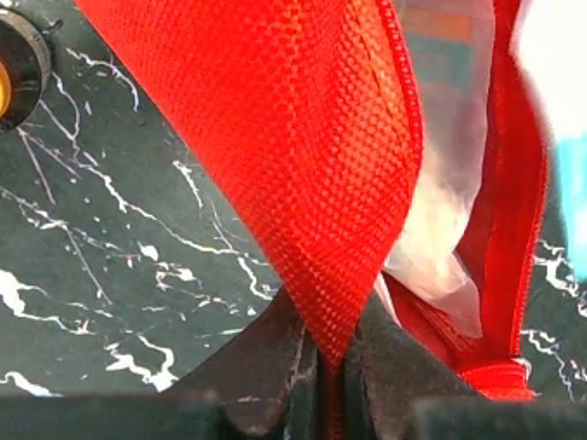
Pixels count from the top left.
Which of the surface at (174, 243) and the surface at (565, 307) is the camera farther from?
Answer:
the surface at (565, 307)
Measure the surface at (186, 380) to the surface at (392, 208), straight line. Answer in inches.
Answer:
about 1.4 inches
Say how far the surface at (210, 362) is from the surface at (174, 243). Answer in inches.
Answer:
about 10.4 inches
